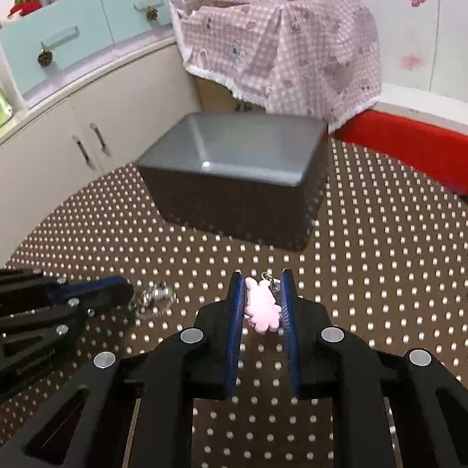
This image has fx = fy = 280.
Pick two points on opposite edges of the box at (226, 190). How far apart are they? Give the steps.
True size ≈ 11.2 cm
Endpoints: (217, 233), (244, 113)
Apparent size = √((244 − 217)² + (233 − 113)²) = 123 px
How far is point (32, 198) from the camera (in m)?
0.63
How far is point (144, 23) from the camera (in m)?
0.82
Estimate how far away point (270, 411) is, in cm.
13.9
